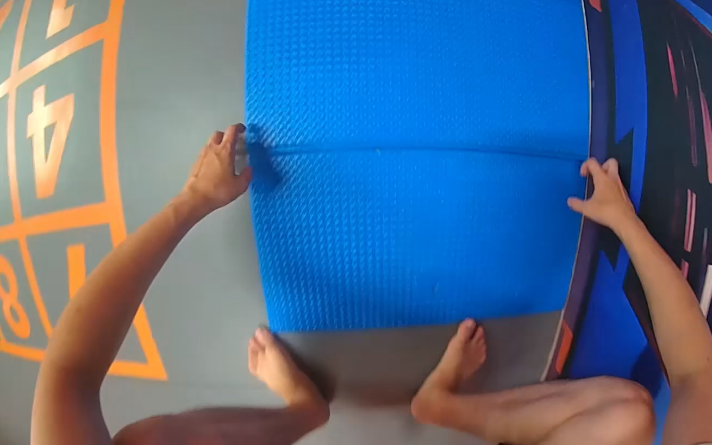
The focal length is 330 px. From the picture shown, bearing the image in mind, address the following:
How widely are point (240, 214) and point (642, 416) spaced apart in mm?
630

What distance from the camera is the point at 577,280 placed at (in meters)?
0.574

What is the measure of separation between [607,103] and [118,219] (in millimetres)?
927

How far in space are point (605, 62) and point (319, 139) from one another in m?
0.543

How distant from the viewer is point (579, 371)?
0.538 m

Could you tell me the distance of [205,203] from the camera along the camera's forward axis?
36.7 cm

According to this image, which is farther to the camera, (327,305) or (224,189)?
(327,305)

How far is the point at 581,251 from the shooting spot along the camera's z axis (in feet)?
1.853

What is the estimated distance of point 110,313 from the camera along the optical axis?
0.765ft

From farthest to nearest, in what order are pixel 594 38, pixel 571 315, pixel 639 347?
pixel 571 315
pixel 594 38
pixel 639 347

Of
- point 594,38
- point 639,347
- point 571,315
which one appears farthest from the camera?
point 571,315

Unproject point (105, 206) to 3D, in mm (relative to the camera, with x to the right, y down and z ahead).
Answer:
(-478, -51, 507)

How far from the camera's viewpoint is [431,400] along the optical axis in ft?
1.814

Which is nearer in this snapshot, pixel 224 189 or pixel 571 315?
pixel 224 189

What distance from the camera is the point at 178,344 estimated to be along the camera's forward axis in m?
0.563

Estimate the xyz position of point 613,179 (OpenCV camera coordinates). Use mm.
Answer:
(399, -85, 408)

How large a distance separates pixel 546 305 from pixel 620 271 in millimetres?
202

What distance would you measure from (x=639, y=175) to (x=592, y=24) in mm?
319

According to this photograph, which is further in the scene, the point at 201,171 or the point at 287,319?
the point at 287,319

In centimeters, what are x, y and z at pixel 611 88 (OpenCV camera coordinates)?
(44.9, -26.6, 43.9)

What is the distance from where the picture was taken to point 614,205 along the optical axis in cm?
38.8

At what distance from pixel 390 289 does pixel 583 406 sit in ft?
1.229

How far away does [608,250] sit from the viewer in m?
0.478
